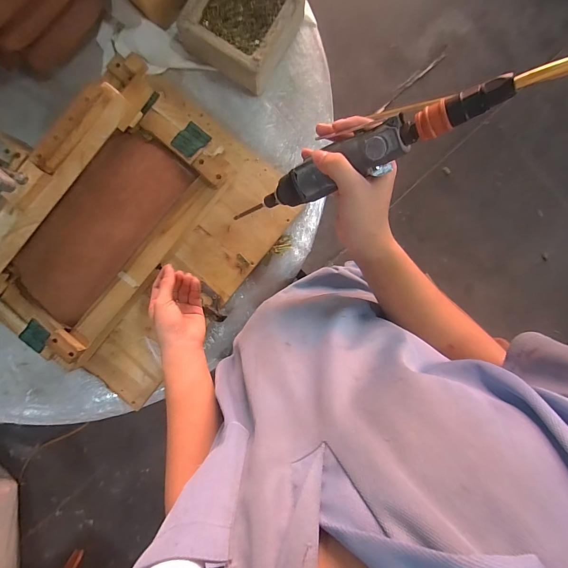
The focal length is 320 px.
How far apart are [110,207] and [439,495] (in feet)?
1.98

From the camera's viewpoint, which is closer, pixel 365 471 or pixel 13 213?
pixel 365 471

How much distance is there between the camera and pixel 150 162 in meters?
0.57

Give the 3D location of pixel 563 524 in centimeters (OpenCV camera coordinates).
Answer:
(11.9, 10.2, 13.7)

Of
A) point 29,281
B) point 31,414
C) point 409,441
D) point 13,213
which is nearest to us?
point 409,441

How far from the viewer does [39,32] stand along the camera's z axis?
1.811 feet

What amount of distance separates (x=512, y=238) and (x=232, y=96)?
1.52 metres

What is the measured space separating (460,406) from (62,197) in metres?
0.64

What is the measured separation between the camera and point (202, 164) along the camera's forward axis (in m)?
0.57

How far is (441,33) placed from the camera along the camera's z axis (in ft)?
4.90

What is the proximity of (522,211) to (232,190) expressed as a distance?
4.922ft

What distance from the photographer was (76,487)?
1472 mm

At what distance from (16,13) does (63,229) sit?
0.33 metres

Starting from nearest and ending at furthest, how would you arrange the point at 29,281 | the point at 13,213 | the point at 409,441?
the point at 409,441 < the point at 13,213 < the point at 29,281

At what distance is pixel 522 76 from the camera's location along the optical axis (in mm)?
253

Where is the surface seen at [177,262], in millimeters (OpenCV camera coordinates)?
(-205, -42, 625)

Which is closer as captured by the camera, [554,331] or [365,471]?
[365,471]

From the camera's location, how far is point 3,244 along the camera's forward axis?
521 mm

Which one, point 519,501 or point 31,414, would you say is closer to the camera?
point 519,501

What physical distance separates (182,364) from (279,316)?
156 millimetres

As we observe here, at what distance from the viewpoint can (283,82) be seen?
63.5cm

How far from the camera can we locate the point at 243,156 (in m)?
0.63

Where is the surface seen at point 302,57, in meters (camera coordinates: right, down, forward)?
(0.036, -0.445, 0.635)
